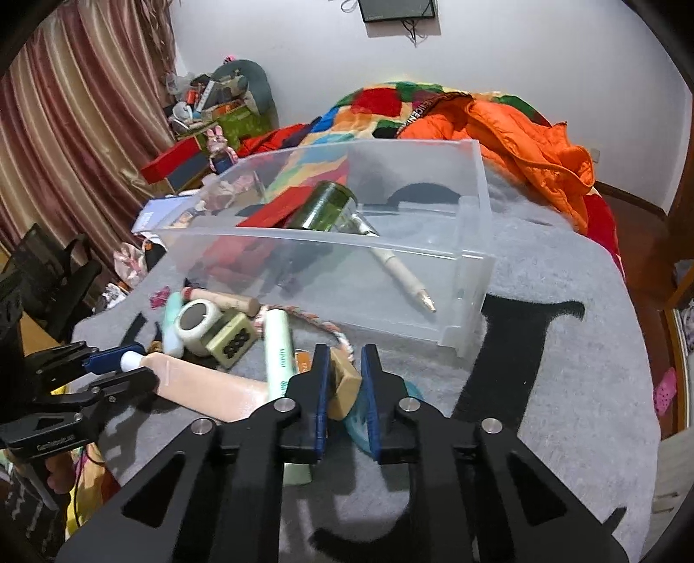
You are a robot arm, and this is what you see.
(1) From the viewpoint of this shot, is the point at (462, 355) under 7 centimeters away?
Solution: No.
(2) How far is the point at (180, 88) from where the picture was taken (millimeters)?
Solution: Somewhere near 1321 millimeters.
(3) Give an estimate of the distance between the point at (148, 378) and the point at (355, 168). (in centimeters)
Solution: Around 25.9 centimeters, point to point.
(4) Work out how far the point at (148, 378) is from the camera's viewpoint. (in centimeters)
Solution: The depth is 14.4 centimeters.
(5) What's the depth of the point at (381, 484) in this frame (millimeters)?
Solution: 102 millimeters.
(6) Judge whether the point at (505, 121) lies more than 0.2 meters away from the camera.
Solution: Yes.
